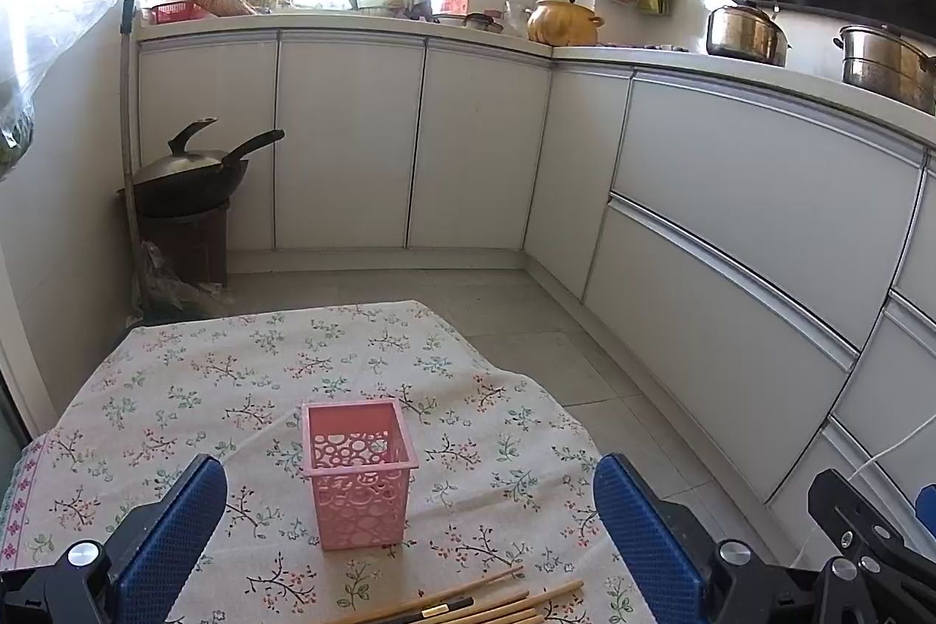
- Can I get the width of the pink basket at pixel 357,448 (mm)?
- 69mm
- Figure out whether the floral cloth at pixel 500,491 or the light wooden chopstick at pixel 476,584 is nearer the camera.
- the light wooden chopstick
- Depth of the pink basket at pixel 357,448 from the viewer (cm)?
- 35cm
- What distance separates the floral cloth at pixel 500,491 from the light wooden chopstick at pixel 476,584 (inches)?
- 4in
